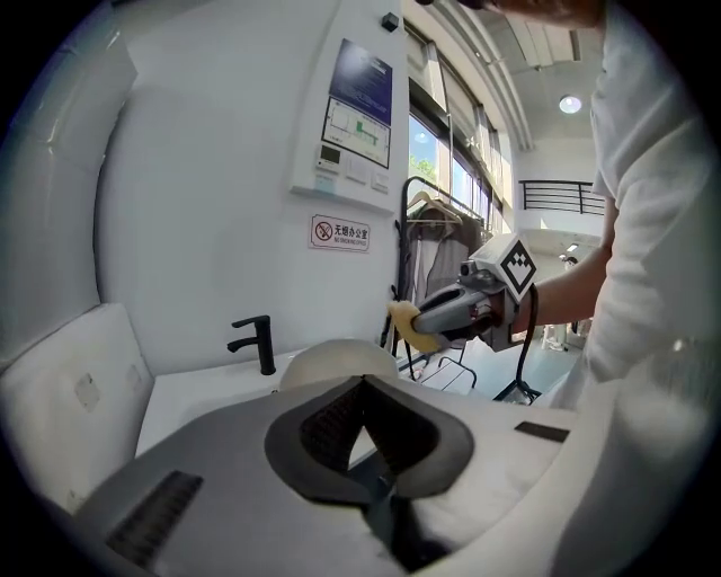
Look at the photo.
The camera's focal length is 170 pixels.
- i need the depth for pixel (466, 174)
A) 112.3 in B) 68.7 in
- B)
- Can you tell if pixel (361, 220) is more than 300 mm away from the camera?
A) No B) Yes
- B)
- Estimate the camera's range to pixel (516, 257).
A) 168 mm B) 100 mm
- A)
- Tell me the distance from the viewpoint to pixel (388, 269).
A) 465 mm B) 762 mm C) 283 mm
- B)
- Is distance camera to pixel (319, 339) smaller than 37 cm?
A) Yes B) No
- B)
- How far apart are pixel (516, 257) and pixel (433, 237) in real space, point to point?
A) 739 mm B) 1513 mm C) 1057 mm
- A)
